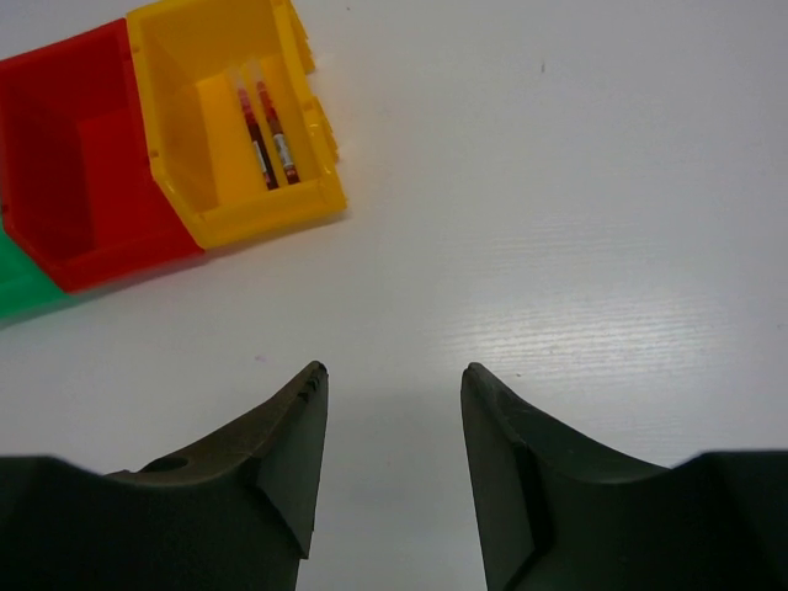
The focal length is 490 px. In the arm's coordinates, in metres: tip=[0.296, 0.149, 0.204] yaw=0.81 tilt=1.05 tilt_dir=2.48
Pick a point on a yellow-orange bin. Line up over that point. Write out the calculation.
Yellow-orange bin: pixel (265, 209)
Where the gripper would land: (447, 386)
Gap right in the picture: about -0.128 m
Gap up in the picture: about 0.130 m
Picture right, in the arm's axes = (cos(yaw), sin(yaw)) = (cos(0.81), sin(0.81)) = (0.689, 0.724)
Picture up, in the arm's axes = (-sin(yaw), cos(yaw)) = (-0.724, 0.689)
Move = gap right * picture right + gap up * picture up = -0.128 * (0.689, 0.724) + 0.130 * (-0.724, 0.689) = (-0.182, -0.003) m
New position = tip + move = (0.296, 0.149) + (-0.182, -0.003) = (0.114, 0.146) m
Distance to move = sqrt((-0.182)^2 + (-0.003)^2) = 0.182 m
Lined up to begin with (within 0.02 m)? 0.182 >= 0.02, so no
